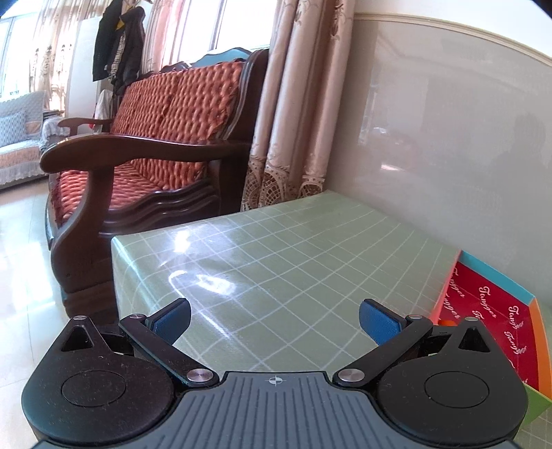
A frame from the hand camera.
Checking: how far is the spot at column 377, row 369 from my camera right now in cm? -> Estimated at 6.3 cm.
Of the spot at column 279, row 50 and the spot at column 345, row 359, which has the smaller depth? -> I'd say the spot at column 345, row 359.
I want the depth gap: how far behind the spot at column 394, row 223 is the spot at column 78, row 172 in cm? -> My estimate is 22.8 cm.
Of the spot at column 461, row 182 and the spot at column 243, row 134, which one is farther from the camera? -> The spot at column 243, row 134 is further.
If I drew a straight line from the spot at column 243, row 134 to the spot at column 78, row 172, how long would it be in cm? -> About 66.9 cm.
